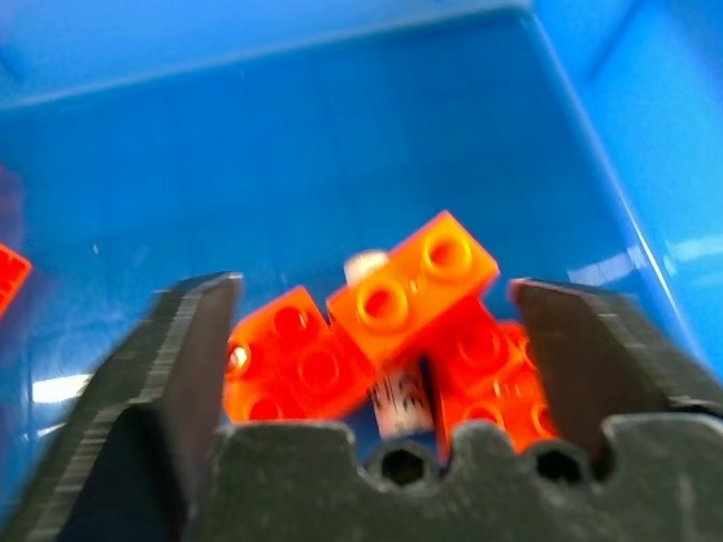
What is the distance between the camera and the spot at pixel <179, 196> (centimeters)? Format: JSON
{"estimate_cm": 17.7}
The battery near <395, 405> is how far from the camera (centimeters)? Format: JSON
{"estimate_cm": 13.5}
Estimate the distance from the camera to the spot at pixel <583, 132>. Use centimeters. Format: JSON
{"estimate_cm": 18.6}
